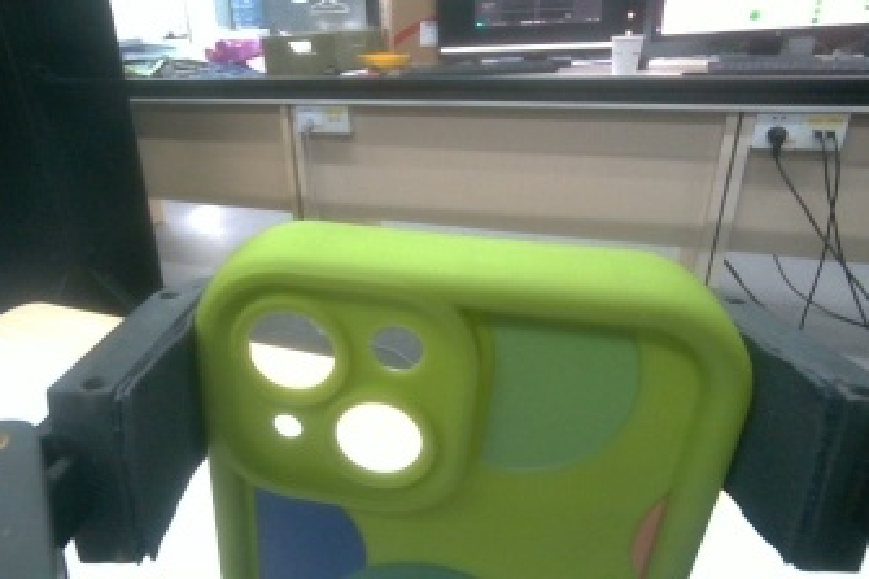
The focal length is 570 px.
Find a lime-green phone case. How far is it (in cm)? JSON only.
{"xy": [476, 419], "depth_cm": 8.1}
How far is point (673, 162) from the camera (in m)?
1.405
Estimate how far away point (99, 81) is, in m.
1.300
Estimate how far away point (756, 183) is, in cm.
133.4
